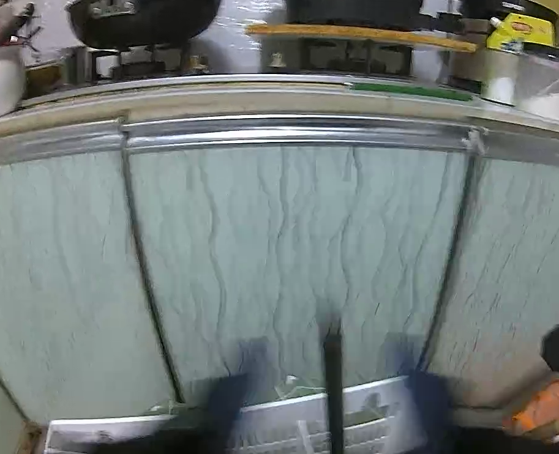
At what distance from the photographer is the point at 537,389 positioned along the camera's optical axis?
611 millimetres

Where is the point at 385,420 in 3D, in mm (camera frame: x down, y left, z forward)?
(138, -73, 235)

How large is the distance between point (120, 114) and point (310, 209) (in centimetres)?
27.4

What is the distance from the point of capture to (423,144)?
445mm

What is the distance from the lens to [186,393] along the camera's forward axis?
630 mm

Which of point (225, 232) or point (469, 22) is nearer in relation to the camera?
point (225, 232)

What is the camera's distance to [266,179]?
46.6cm

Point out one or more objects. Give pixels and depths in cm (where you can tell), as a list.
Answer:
- thin black utensil (333,404)
- white slotted organizer (301,452): 21.6 cm

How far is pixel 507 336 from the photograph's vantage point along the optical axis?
1.908 feet

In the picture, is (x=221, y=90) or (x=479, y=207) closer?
(x=221, y=90)

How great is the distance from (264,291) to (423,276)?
23.8cm

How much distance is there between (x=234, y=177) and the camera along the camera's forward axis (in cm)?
46.3

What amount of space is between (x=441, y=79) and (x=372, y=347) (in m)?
0.724

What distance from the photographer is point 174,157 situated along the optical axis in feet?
1.474

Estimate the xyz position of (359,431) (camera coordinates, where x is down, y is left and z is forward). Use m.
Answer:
(0.145, -0.054, 0.235)

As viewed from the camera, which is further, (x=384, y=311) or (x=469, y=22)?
(x=469, y=22)

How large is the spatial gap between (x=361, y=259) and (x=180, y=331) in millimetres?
302

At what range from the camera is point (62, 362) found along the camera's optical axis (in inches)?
23.44
